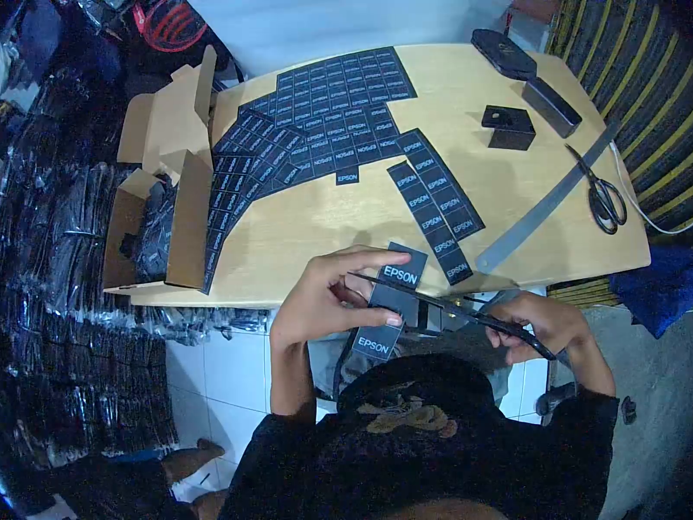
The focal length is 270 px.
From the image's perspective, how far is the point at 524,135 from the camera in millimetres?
326

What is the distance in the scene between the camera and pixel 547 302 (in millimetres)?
220

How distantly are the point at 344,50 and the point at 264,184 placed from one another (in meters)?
0.406

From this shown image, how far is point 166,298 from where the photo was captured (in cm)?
46.9

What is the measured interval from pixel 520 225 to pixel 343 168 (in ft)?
0.999

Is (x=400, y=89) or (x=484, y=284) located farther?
(x=400, y=89)

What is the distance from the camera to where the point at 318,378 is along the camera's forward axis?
555 millimetres

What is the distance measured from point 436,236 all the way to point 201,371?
139.4 centimetres

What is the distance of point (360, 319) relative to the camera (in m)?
0.245

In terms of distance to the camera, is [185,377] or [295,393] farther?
[185,377]

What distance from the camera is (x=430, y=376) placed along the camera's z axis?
1.523 feet

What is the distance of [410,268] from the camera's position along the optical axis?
0.249 meters

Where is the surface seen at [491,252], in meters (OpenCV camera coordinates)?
(0.212, -0.012, 0.348)

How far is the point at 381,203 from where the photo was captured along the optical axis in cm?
40.4

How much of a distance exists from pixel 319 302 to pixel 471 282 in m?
0.228

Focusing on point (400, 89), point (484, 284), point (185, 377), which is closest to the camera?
point (484, 284)

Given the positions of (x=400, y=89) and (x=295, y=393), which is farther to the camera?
(x=400, y=89)

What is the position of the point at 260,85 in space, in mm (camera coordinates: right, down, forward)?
(-211, -436, 534)

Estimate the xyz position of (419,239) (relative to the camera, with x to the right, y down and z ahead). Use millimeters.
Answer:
(107, -30, 380)

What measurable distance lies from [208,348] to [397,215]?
4.159 feet

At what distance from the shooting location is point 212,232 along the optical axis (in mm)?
465

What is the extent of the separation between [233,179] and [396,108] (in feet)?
1.140

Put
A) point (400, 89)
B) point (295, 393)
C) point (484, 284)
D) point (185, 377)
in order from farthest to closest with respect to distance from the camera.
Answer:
point (185, 377) → point (400, 89) → point (484, 284) → point (295, 393)
